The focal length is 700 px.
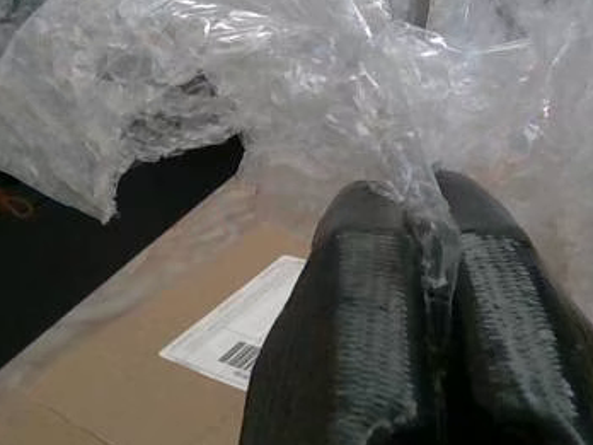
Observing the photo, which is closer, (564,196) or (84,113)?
(564,196)

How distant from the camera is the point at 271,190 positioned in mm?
111

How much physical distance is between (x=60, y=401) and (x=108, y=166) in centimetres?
20.9

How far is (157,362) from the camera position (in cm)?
33.4

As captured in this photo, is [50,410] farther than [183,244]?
No

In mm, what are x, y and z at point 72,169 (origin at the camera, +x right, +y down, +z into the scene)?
(-44, -11, 142)

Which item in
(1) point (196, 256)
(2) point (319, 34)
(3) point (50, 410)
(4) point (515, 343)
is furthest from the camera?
(1) point (196, 256)

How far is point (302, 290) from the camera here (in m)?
0.069

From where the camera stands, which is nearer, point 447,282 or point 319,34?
point 447,282

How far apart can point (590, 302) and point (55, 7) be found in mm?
105

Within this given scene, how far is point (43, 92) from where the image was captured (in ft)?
0.426

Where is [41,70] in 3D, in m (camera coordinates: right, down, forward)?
(-0.046, -0.027, 0.127)

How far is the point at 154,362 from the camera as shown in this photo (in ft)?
1.097

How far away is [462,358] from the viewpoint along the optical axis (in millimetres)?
63

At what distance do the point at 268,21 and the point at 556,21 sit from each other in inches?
1.84

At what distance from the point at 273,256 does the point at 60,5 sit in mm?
305

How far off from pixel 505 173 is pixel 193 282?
0.321 meters

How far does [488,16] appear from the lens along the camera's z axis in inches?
4.45

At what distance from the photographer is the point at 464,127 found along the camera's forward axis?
10.5 cm

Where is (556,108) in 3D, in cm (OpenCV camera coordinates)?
(4.1, -1.8, 10.5)

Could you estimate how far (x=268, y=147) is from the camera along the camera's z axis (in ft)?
0.346

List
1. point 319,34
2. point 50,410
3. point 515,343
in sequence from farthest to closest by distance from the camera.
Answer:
point 50,410 → point 319,34 → point 515,343
